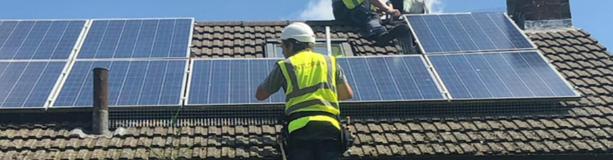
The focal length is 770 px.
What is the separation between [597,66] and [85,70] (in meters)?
5.75

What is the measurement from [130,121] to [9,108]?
1111mm

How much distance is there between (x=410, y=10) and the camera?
1145cm

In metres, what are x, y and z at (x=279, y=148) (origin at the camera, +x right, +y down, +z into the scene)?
(-0.23, 0.59, 6.58)

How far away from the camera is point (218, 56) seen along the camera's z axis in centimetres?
918

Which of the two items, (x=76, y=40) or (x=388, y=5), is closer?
(x=76, y=40)

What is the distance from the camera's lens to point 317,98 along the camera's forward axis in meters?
5.80

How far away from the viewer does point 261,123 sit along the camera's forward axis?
739 cm

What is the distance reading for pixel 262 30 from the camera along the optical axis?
33.7 ft

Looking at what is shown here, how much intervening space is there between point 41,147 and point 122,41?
2534mm

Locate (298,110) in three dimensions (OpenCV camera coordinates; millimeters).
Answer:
(-59, 231, 5801)

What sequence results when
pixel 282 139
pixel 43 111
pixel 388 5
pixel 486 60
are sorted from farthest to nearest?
pixel 388 5 → pixel 486 60 → pixel 43 111 → pixel 282 139

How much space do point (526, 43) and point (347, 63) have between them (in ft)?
7.29

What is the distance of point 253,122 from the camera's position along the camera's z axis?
7397 mm

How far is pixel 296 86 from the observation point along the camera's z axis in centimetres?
591

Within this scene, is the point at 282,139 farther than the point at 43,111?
No

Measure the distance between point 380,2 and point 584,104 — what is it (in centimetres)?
344

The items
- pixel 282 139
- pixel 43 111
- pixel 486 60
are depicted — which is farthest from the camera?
pixel 486 60

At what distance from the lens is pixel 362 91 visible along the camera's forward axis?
7.66 meters

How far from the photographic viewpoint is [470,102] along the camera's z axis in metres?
7.55

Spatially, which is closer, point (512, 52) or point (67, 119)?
point (67, 119)

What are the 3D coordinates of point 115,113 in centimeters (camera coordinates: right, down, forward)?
(-181, 32, 730)

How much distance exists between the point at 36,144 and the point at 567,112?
16.8 ft
